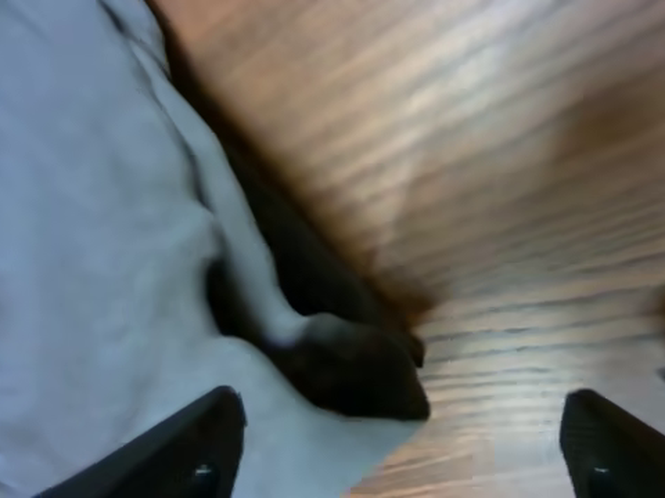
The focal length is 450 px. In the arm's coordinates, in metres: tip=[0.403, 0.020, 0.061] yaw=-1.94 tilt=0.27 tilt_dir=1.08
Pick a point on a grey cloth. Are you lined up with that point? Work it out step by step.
Grey cloth: pixel (96, 350)
Spot straight below the gripper: (457, 269)
Offset right in the image ≈ -0.169 m
Offset up in the image ≈ -0.058 m
Image right, in the arm's axes = (cos(yaw), sin(yaw)) = (cos(-1.94), sin(-1.94)) = (-0.361, -0.933)
Image up, in the arm's axes = (-sin(yaw), cos(yaw)) = (0.933, -0.361)
Move = offset right × image right + offset up × image up = -0.169 × (-0.361, -0.933) + (-0.058) × (0.933, -0.361) = (0.007, 0.179) m
Target = tip + move = (0.403, 0.020) + (0.007, 0.179) = (0.410, 0.199) m
Length of the move = √(0.007² + 0.179²) = 0.179 m
Lined up (within 0.02 m)? 0.179 ≥ 0.02, so no
